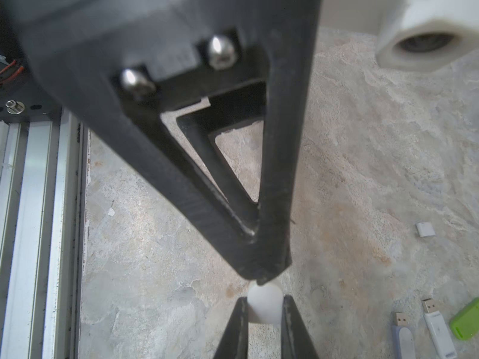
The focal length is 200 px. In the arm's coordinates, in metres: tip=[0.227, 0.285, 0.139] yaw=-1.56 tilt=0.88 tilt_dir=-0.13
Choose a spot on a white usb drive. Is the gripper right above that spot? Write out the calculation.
White usb drive: pixel (262, 310)
Going straight down, the gripper lands at: (264, 305)
Offset right in the image ≈ -0.003 m
Offset up in the image ≈ -0.001 m
Image right, in the arm's axes = (cos(yaw), sin(yaw)) = (cos(-1.56), sin(-1.56)) = (0.011, -1.000)
Image up, in the arm's axes = (-sin(yaw), cos(yaw)) = (1.000, 0.011)
Move = offset right × image right + offset up × image up = -0.003 × (0.011, -1.000) + (-0.001) × (1.000, 0.011) = (-0.001, 0.003) m
Target = tip + move = (0.227, 0.285) + (-0.001, 0.003) = (0.226, 0.288) m
Length of the move = √((-0.001)² + 0.003²) = 0.003 m
Lined up (within 0.02 m)? 0.003 < 0.02, so yes
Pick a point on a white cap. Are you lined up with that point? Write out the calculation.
White cap: pixel (426, 229)
Going straight down, the gripper lands at: (264, 305)
Offset right in the image ≈ 0.229 m
Offset up in the image ≈ 0.071 m
Image right, in the arm's axes = (cos(yaw), sin(yaw)) = (cos(-1.56), sin(-1.56)) = (0.011, -1.000)
Image up, in the arm's axes = (-sin(yaw), cos(yaw)) = (1.000, 0.011)
Move = offset right × image right + offset up × image up = 0.229 × (0.011, -1.000) + 0.071 × (1.000, 0.011) = (0.074, -0.228) m
Target = tip + move = (0.227, 0.285) + (0.074, -0.228) = (0.301, 0.057) m
Length of the move = √(0.074² + (-0.228)²) = 0.240 m
Lined up (within 0.02 m)? 0.240 ≥ 0.02, so no
